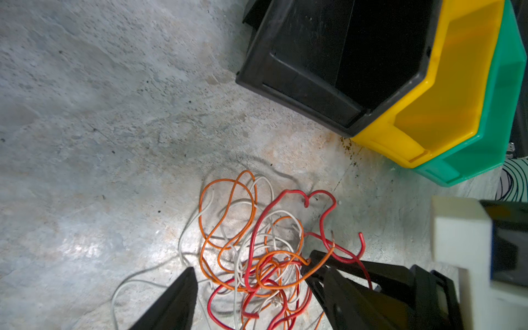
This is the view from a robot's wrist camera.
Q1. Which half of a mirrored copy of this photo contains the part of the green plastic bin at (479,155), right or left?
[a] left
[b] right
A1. a

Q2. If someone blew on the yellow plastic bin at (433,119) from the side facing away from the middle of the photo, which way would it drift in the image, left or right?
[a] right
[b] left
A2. b

